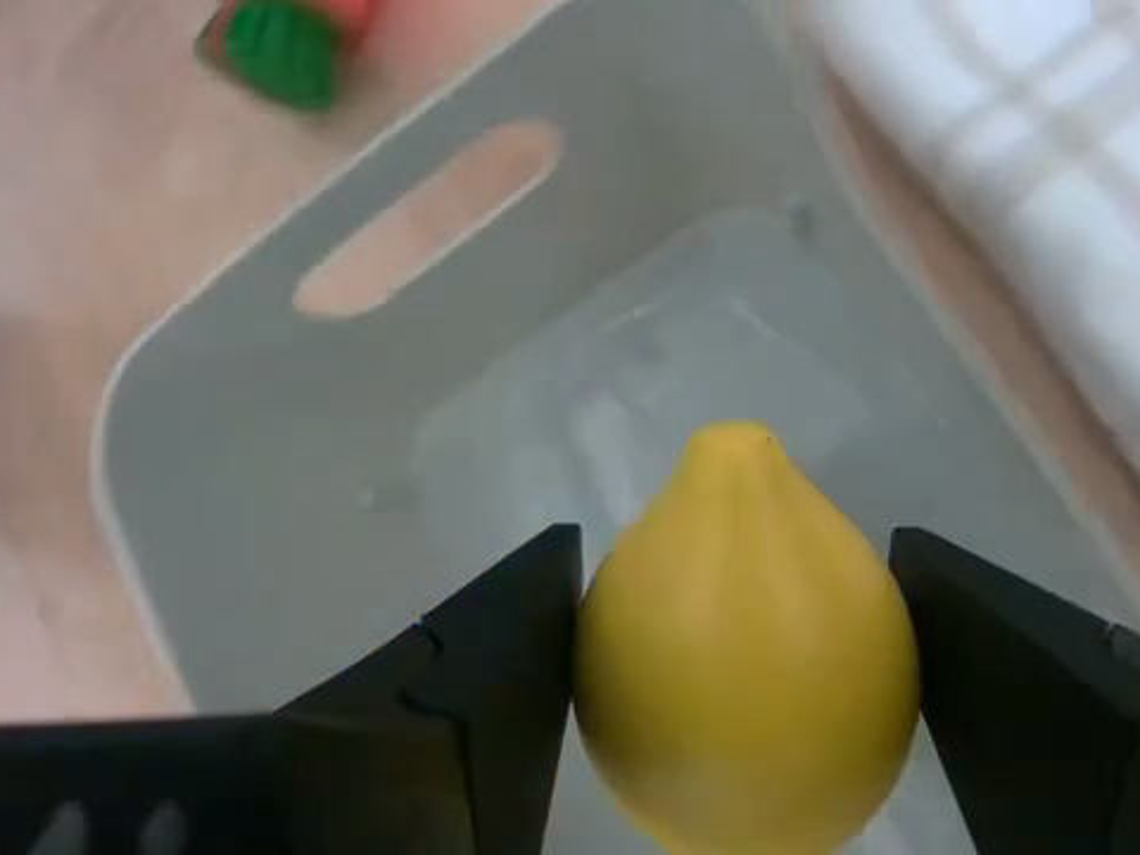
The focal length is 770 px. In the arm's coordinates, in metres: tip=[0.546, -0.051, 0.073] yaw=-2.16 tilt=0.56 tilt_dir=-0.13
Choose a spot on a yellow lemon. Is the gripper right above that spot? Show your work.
Yellow lemon: pixel (739, 623)
Spot straight below the gripper: (749, 568)
Offset right in the picture ≈ 0.005 m
Offset up in the picture ≈ -0.005 m
Picture right, in the arm's axes = (cos(yaw), sin(yaw)) = (cos(-2.16), sin(-2.16)) = (-0.556, -0.831)
Picture up, in the arm's axes = (-sin(yaw), cos(yaw)) = (0.831, -0.556)
Move = offset right × picture right + offset up × picture up = 0.005 × (-0.556, -0.831) + (-0.005) × (0.831, -0.556) = (-0.007, -0.001) m
New position = tip + move = (0.546, -0.051) + (-0.007, -0.001) = (0.539, -0.052) m
Length of the move = √((-0.007)² + (-0.001)²) = 0.007 m
Lined up (within 0.02 m)? 0.007 < 0.02, so yes
